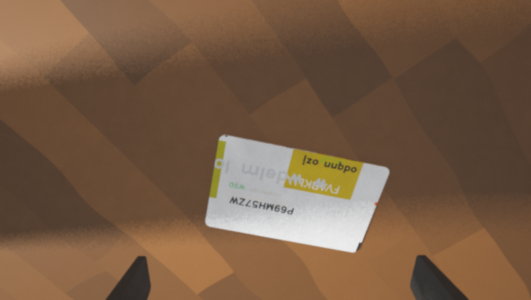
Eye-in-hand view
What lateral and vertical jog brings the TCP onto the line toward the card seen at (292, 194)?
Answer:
0.8 cm to the right, 0.9 cm up
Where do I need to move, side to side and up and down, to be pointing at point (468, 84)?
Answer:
8.5 cm to the right, 6.5 cm up
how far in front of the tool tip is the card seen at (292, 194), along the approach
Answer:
4.5 cm
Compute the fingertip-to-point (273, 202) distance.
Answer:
4.6 cm
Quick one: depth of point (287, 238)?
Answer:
17.8 cm
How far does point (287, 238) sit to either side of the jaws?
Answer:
0.6 cm to the right
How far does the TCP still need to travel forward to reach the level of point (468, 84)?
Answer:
4.3 cm
